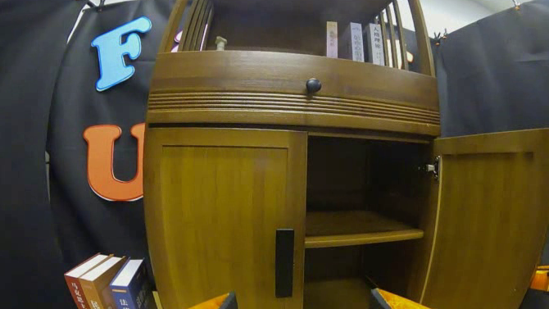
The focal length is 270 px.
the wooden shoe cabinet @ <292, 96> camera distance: 43.0 centimetres.
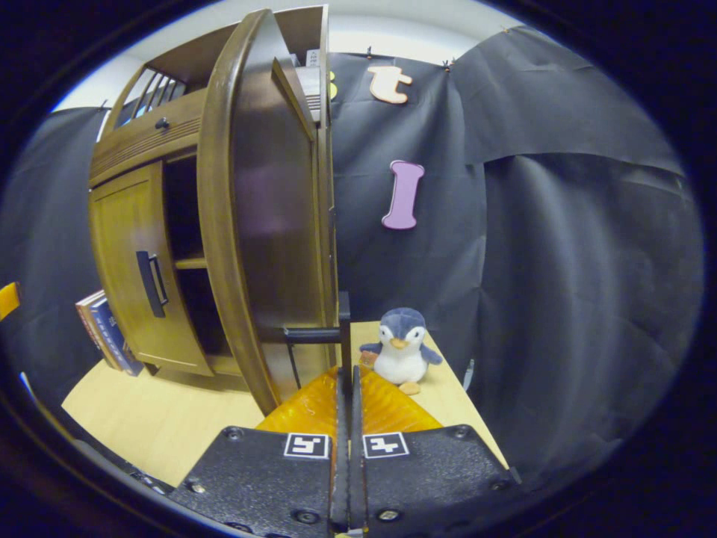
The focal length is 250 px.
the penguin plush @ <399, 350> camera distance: 47.7 centimetres.
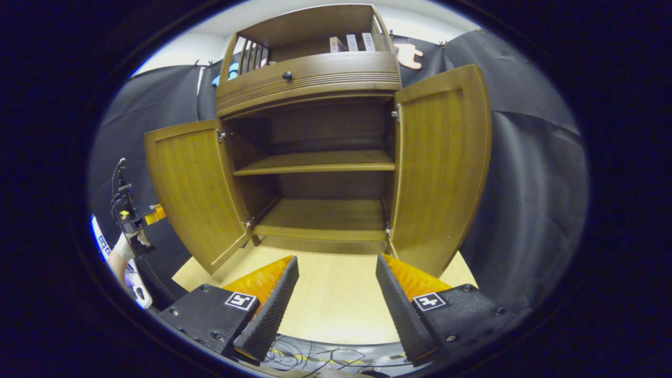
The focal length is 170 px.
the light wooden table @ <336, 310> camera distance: 38.8 centimetres.
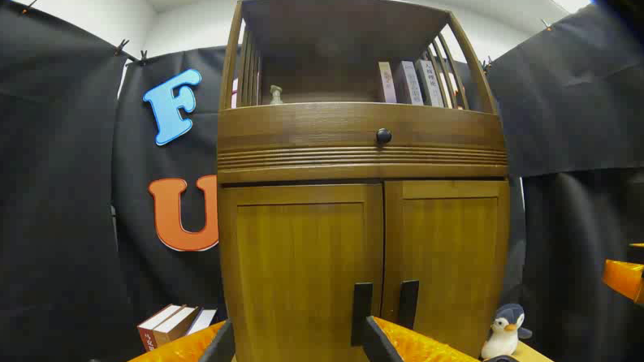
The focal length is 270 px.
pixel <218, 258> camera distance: 81.7 centimetres.
